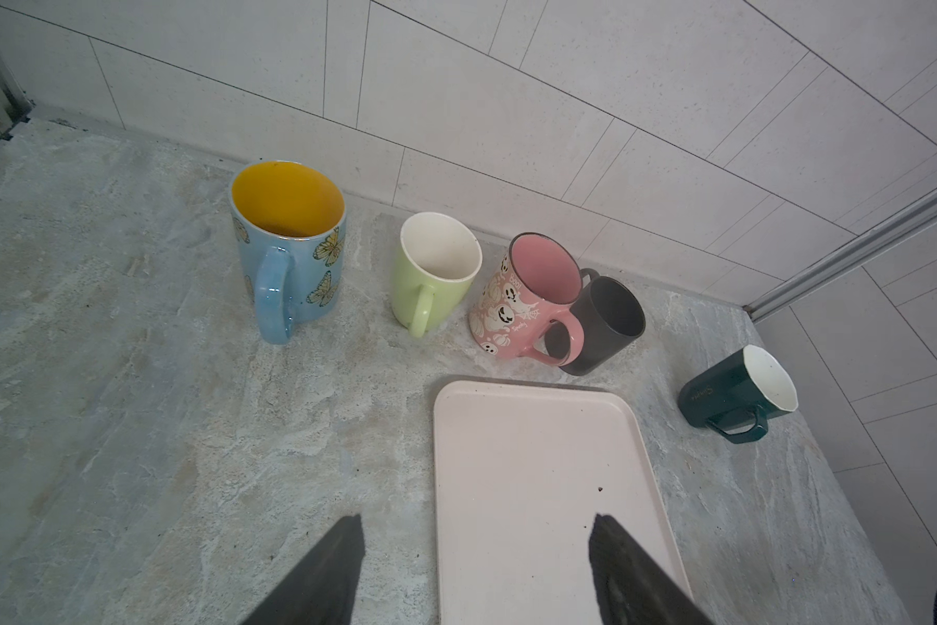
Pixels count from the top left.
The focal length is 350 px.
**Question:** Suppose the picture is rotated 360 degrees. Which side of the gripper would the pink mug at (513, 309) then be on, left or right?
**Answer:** Right.

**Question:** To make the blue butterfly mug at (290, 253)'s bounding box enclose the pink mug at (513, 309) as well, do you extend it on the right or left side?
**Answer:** Right.

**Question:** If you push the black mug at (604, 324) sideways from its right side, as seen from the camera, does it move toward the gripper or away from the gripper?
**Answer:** Toward the gripper.

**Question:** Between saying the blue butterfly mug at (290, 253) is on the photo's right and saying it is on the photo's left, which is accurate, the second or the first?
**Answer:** The second.

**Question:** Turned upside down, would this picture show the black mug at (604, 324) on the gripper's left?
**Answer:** Yes.

